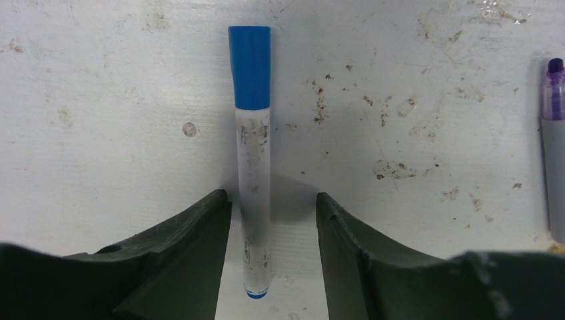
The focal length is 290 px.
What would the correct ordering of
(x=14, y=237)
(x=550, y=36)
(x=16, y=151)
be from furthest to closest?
(x=14, y=237), (x=16, y=151), (x=550, y=36)

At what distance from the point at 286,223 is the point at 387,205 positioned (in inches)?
2.16

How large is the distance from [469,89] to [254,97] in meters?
0.094

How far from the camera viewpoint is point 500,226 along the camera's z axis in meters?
0.158

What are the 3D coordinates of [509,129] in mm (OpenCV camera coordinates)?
(106, -16, 133)

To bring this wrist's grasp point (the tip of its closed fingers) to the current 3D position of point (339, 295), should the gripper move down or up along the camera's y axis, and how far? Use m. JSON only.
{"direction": "down", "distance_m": 0.021}

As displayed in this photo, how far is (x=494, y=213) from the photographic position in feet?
0.506

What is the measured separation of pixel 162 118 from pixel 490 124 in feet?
0.498

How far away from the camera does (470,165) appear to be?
0.465ft

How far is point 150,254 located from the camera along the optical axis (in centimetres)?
6.7

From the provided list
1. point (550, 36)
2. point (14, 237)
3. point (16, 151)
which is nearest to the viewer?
point (550, 36)

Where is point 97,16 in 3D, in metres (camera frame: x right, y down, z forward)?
(-0.074, -0.059, 0.115)

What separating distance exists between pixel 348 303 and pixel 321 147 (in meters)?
0.080

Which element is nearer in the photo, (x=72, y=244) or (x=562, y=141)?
(x=562, y=141)

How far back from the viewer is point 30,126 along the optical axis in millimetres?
137

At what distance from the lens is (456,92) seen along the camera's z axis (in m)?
0.126

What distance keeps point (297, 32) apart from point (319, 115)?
0.036 metres

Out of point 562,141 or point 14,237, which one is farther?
point 14,237

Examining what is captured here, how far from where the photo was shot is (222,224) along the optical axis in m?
0.129

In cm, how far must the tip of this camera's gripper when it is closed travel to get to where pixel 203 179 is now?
3.6

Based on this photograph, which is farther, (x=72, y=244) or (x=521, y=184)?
(x=72, y=244)

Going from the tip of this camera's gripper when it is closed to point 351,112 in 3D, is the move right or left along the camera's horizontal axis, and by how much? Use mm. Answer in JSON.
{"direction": "right", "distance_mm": 37}

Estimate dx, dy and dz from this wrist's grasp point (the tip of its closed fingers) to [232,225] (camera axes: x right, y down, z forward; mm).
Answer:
(-22, 17, 11)

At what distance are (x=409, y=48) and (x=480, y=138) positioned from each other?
0.057 m

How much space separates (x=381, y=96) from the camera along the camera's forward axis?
0.418 ft

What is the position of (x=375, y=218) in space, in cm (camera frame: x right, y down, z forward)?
(5.2, 3.0, 15.7)

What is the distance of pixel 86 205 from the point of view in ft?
0.516
